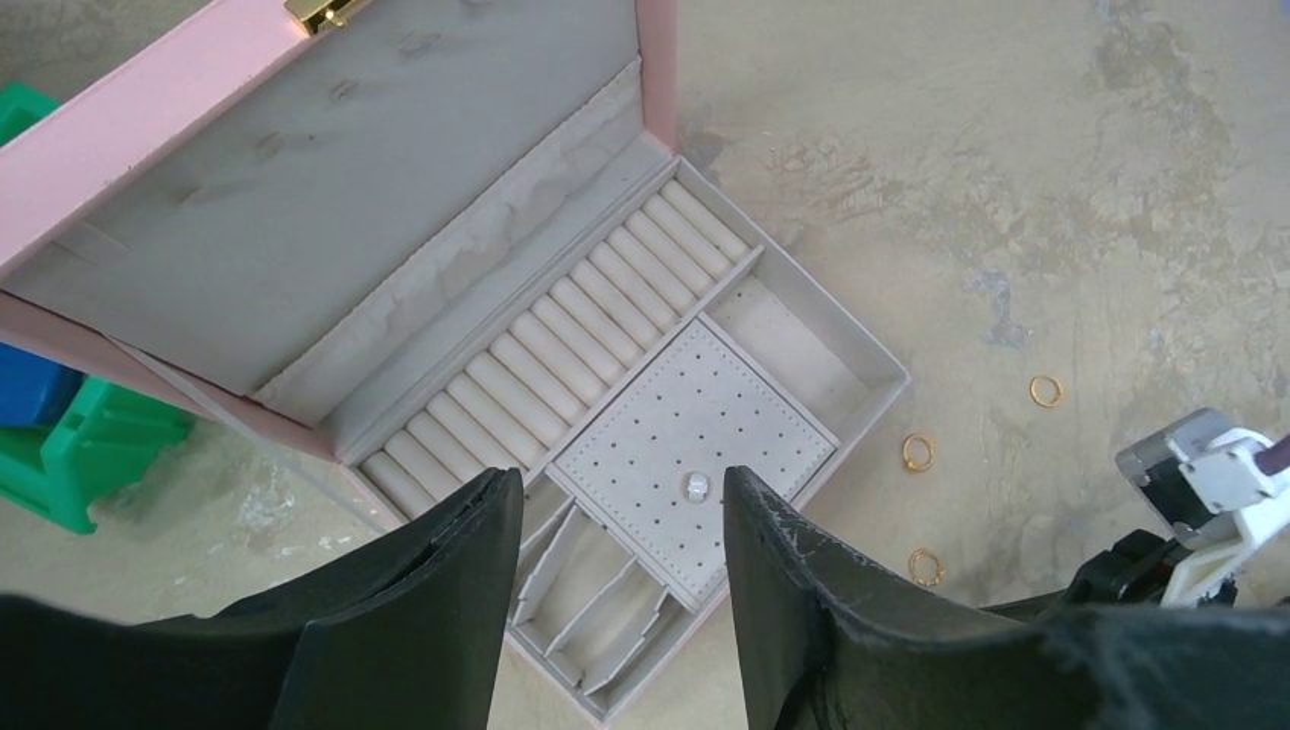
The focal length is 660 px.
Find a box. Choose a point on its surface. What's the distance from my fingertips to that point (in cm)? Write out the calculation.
Where the fingertips would meet: pixel (620, 482), depth ≈ 14.8 cm
Box: pixel (419, 259), depth ≈ 26.8 cm
Forward = object depth - fingertip depth = 26.8 - 14.8 = 12.0 cm
Right of the fingertips ≈ -8.9 cm
Down from the fingertips ≈ -7.1 cm
Straight-line distance = √(forward² + right² + down²) = √(12.0² + (-8.9)² + (-7.1)²) = 16.5 cm
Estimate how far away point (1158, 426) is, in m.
0.436
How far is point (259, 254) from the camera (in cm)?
20.8
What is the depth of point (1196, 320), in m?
0.455
